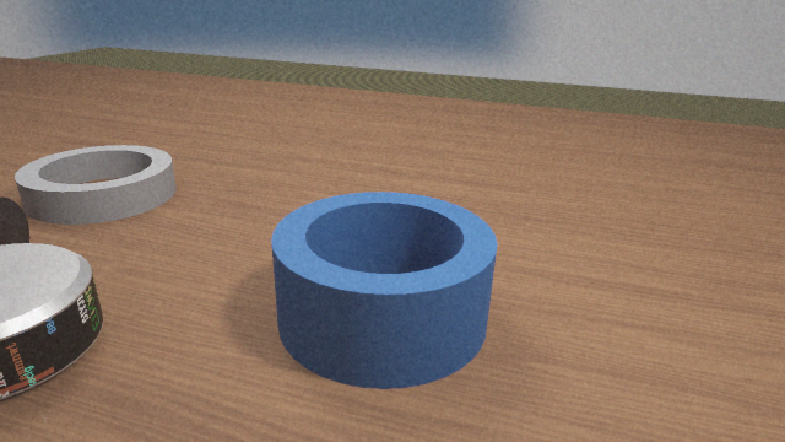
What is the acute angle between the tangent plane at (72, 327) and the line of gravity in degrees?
0

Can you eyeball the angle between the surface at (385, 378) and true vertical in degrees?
0

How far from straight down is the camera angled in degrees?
65

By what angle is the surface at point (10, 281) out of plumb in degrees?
90

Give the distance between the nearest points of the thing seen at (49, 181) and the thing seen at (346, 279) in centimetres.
15.9

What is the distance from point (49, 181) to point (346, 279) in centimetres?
30.9

